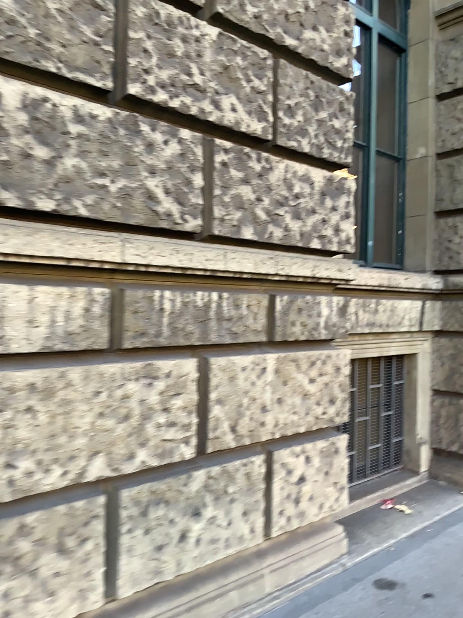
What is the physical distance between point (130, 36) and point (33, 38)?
0.42 metres

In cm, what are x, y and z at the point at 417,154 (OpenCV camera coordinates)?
(162, -128, 445)

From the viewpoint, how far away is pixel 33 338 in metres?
1.84

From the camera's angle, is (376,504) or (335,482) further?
(376,504)

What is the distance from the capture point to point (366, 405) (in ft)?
13.5

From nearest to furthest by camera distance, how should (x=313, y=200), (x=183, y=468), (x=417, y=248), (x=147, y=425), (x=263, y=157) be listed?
(x=147, y=425)
(x=183, y=468)
(x=263, y=157)
(x=313, y=200)
(x=417, y=248)

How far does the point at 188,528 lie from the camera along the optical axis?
2322mm

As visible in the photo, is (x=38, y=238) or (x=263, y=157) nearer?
(x=38, y=238)

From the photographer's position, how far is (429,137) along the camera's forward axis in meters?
4.41

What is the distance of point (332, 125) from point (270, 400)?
1602 millimetres

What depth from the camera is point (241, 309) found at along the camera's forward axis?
2543 mm

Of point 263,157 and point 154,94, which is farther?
point 263,157

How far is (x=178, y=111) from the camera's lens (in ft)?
7.41

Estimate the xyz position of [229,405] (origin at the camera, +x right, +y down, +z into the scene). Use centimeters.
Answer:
(-1, 50, 248)

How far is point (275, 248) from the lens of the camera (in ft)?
8.71

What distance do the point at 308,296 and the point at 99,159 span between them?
1.41m

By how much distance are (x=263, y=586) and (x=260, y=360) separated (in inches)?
45.9

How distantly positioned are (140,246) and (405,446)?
3320mm

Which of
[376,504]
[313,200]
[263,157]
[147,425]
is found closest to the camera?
[147,425]

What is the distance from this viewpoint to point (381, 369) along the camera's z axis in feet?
13.8

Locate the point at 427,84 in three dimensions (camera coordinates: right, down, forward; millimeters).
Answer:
(1701, -1885, 4441)

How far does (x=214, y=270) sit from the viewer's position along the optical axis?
7.97 feet

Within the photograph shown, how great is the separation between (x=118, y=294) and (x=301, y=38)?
1757 millimetres
